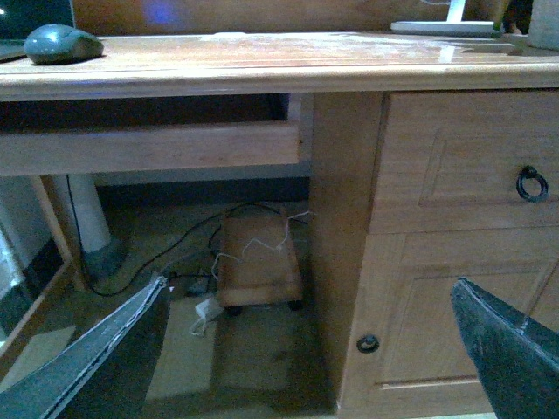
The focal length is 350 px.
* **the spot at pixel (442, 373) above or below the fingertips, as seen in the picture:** below
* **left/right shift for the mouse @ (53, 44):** left by 25.9 cm
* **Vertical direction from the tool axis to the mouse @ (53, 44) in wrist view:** up
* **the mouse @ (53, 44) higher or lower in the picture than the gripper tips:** higher
